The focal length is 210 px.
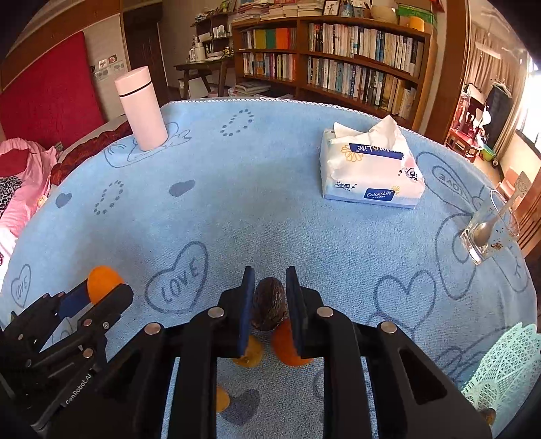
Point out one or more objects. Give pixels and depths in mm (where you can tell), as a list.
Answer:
- glass [487,233]
- dark fruit [269,302]
- tissue pack [369,172]: 200 mm
- pink flask [142,108]: 270 mm
- yellow fruit [250,353]

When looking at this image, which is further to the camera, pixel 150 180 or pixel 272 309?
pixel 150 180

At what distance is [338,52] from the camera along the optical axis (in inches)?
34.60

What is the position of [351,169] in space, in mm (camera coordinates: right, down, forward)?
(89, -55, 204)

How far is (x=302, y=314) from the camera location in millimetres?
76

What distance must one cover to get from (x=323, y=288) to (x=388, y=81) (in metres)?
1.153

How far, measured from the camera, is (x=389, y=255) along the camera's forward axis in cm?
18.1

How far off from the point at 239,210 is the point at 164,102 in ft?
12.503

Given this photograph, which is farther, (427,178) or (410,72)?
(410,72)

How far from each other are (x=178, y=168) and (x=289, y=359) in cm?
27.9

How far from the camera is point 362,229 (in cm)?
20.4

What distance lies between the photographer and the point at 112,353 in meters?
0.128

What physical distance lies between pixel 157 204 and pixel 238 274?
14.3cm

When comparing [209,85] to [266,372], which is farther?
[209,85]

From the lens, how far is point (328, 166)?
21.0 centimetres

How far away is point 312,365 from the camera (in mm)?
131

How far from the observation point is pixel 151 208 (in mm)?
233

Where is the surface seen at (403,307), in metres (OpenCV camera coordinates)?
(0.125, 0.079, 0.149)
